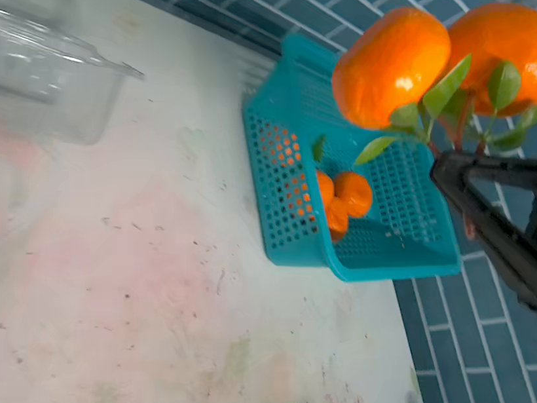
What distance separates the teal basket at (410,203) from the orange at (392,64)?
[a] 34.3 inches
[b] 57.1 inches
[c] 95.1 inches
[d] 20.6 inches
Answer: [d]
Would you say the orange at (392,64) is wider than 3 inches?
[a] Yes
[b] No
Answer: [b]
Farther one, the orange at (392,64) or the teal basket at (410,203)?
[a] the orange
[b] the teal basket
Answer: [b]
